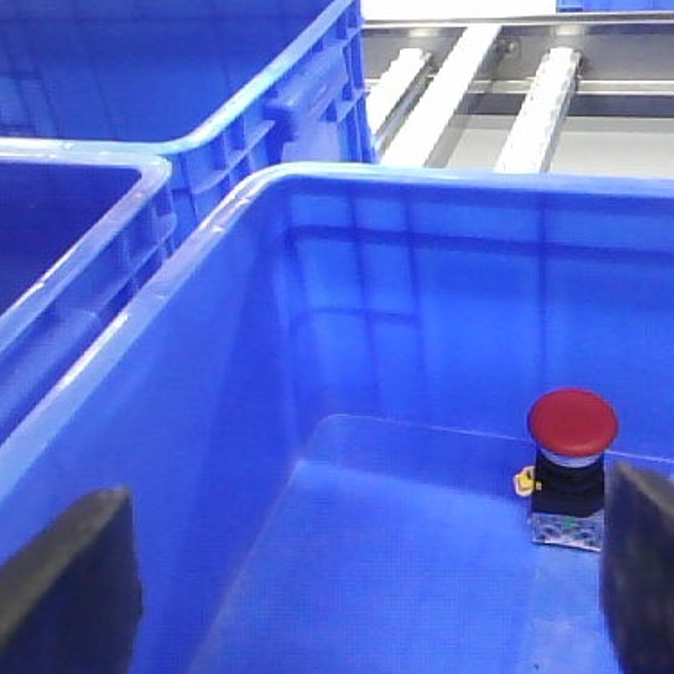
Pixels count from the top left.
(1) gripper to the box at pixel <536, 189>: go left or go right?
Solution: Right
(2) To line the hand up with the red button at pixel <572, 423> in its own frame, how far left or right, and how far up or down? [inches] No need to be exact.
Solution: Right: 4 inches, down: 4 inches
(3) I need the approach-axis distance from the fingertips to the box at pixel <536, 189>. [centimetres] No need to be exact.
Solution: About 27 centimetres
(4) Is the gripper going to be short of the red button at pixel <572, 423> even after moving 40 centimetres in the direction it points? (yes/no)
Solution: No
